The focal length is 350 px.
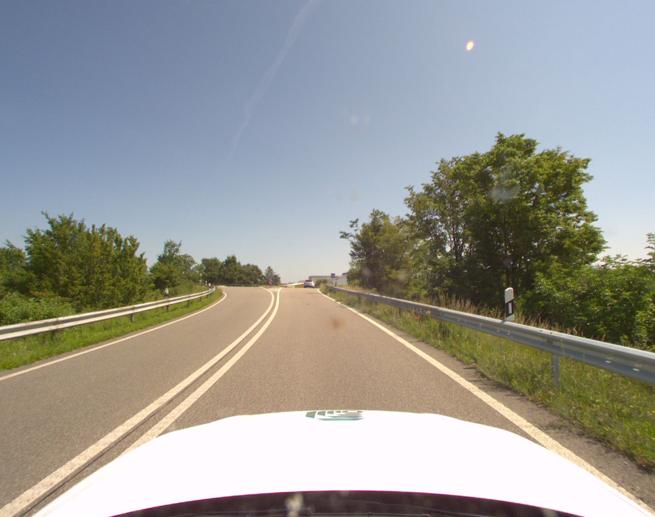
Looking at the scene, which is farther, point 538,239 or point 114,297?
point 114,297

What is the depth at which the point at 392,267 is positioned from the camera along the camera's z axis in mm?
33445

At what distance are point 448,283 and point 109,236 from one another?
1770 centimetres

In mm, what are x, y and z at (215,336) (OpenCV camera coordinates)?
(-3156, 2189, 9807)

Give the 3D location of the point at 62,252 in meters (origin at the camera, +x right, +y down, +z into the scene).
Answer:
(-13.64, -0.27, 18.25)

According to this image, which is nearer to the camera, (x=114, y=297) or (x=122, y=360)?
(x=122, y=360)

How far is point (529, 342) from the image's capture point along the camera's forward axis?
5.10 m

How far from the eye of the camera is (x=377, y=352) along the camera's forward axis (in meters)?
7.09

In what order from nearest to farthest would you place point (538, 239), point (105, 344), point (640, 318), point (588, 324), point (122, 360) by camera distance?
point (122, 360) < point (640, 318) < point (588, 324) < point (105, 344) < point (538, 239)

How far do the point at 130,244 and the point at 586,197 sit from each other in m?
22.1

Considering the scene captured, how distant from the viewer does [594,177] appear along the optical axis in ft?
43.8

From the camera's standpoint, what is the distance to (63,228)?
18.3 meters

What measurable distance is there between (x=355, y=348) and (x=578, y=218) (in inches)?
452

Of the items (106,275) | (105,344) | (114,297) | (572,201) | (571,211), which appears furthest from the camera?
(106,275)

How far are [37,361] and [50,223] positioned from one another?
15055 mm

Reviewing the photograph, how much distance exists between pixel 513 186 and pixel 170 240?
103 feet

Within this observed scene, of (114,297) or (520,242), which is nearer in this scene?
(520,242)

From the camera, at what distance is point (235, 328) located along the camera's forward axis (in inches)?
449

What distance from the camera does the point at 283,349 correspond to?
25.4 ft

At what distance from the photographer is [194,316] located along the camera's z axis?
16.0 metres

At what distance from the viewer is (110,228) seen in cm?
1957

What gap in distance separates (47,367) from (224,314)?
9.60 m

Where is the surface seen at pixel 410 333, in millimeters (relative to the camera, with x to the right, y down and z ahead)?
(2171, 1954, 9088)
